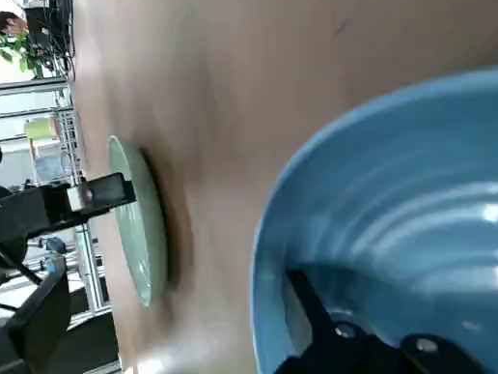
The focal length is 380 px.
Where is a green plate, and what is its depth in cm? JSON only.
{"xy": [137, 250], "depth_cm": 45.1}
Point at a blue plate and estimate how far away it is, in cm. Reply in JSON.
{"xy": [388, 207], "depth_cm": 11.1}
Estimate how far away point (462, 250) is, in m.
0.097
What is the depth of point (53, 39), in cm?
123.7
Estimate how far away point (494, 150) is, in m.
0.082
